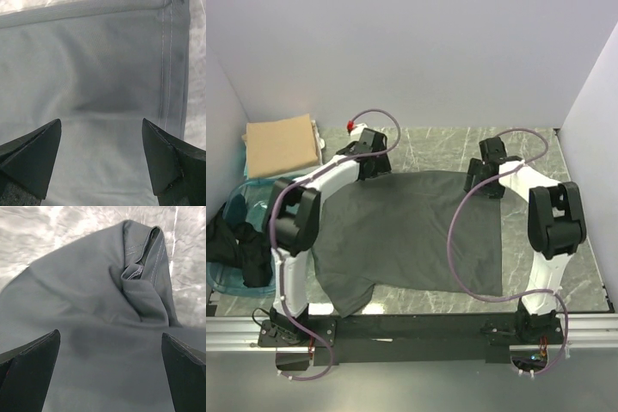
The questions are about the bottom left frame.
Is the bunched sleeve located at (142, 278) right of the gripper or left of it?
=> right
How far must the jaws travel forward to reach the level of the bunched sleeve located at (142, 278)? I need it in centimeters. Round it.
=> 7
